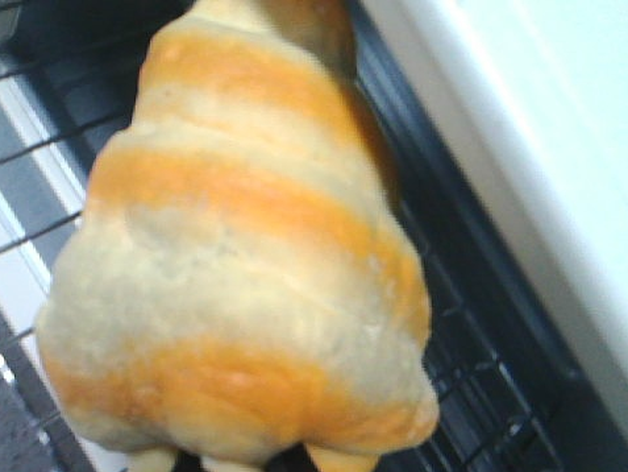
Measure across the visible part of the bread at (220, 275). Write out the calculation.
True size ≈ 7.7 cm
Endpoints: (155, 37), (271, 456)
Size in the image = √((271 − 155)² + (456 − 37)²) = 435 px
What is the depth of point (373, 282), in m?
0.102
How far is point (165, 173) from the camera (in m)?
0.102
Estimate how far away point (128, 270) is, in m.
0.102
